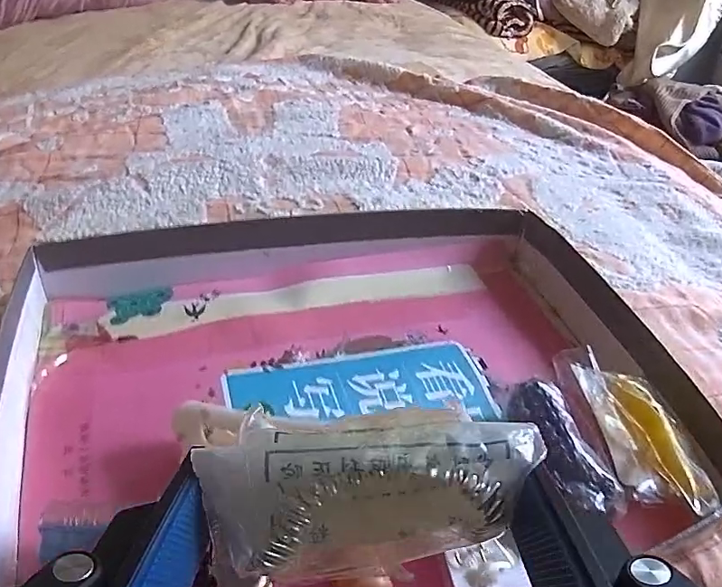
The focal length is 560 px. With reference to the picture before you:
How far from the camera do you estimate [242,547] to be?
0.098m

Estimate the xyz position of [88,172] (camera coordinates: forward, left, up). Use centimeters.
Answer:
(40.6, 22.0, 10.1)

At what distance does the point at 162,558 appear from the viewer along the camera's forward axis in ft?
0.259

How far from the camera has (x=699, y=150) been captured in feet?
4.213

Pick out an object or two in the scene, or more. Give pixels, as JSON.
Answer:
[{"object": "coiled silver chain", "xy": [388, 505]}, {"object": "dark beaded strand", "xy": [568, 441]}]

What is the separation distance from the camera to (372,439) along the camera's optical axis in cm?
10.6

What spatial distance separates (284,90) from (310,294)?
38.6cm

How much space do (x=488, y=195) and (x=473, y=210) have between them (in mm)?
118

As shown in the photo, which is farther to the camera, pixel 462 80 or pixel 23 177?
pixel 462 80

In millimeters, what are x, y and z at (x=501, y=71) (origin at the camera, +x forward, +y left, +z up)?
(825, -224, 356)

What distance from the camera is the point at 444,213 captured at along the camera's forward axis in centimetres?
33.2

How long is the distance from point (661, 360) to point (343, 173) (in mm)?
285

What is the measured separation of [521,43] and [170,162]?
4.502 feet

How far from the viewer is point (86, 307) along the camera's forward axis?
276mm

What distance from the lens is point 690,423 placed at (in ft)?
0.736

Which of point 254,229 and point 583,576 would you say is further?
point 254,229

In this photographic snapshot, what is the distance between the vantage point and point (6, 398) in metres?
0.196

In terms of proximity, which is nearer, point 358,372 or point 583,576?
point 583,576
